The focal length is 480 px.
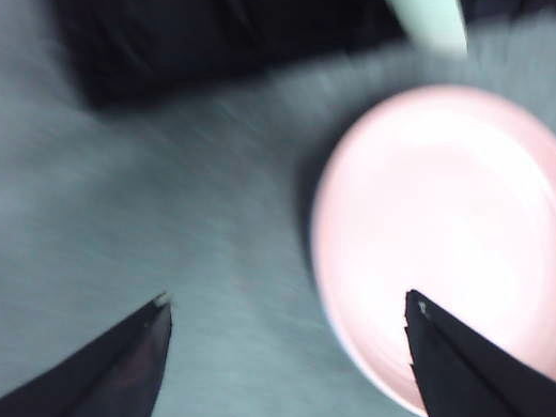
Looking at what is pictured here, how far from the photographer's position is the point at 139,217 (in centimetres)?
29.3

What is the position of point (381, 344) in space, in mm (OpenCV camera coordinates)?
(64, 84, 303)

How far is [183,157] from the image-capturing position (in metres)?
0.303

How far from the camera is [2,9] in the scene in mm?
294

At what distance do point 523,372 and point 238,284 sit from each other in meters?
0.226

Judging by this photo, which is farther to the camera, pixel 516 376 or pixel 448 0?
pixel 448 0

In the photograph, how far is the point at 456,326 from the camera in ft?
0.331

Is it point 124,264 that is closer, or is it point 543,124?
point 124,264

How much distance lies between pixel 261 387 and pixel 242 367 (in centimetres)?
1.7

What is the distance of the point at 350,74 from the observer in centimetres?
33.1

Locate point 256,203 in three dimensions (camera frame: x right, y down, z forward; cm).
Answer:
(-1.4, -0.3, 30.8)

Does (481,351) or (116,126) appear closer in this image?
(481,351)

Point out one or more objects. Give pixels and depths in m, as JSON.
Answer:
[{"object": "pink plate", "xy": [463, 238], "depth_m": 0.324}]

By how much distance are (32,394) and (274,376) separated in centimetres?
22.8

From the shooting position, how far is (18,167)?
0.933 feet

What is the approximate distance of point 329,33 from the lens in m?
0.310

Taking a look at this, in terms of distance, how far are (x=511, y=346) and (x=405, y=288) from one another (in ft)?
0.262

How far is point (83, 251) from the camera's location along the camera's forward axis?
28.5 cm
